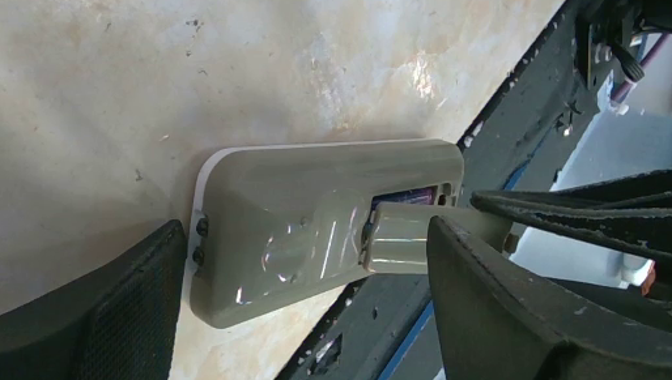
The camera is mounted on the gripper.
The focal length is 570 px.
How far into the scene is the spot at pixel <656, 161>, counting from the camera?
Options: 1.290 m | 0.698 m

0.698 m

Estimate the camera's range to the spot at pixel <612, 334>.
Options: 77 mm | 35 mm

77 mm

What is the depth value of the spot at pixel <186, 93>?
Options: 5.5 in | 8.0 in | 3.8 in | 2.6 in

5.5 in

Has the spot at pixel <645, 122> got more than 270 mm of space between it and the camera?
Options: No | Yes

Yes

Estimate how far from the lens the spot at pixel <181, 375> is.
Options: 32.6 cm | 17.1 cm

17.1 cm

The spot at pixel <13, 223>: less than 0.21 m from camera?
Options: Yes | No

Yes

